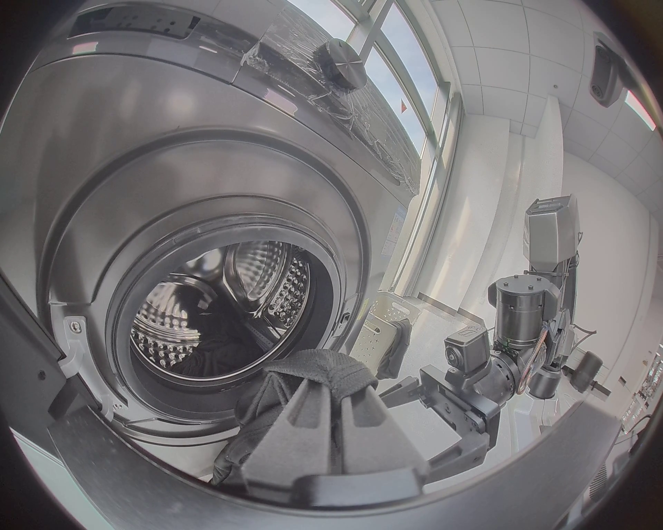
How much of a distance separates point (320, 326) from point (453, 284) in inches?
91.25

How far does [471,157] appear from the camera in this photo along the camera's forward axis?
1650 mm

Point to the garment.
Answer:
(317,370)

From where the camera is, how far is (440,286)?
210.2 centimetres

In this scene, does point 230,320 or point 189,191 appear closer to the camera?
point 189,191

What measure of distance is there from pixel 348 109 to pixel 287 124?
7.2 cm

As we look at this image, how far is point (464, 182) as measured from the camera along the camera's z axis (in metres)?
1.771

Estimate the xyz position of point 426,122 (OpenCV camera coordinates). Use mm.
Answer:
(1010, -1506, 1435)

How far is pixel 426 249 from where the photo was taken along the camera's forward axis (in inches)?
80.03

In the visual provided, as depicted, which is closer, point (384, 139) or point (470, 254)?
point (384, 139)

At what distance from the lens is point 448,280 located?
203.8 cm

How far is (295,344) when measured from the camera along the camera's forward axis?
1.158ft

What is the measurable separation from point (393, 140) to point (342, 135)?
0.115 m

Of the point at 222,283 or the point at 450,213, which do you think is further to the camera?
the point at 450,213

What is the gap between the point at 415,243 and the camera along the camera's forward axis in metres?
1.969

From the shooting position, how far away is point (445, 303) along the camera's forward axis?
6.883 ft

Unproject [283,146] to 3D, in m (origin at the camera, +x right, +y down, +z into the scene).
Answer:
(-0.040, -0.102, 0.134)

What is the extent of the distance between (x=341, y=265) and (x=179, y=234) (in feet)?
0.708
